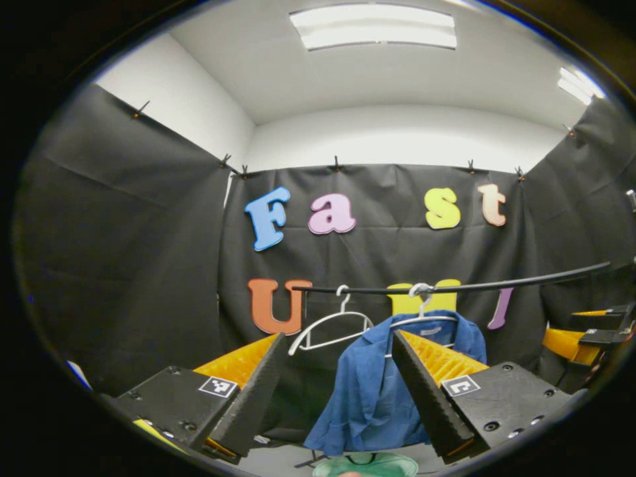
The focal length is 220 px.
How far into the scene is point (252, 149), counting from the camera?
83.3 in.
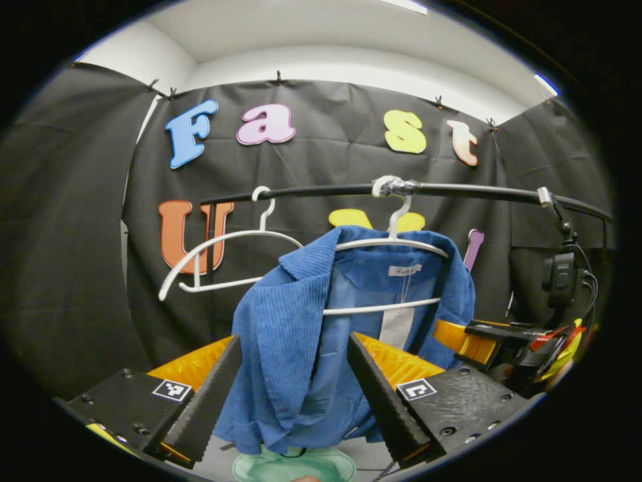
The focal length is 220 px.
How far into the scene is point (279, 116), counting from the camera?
24.5 in.
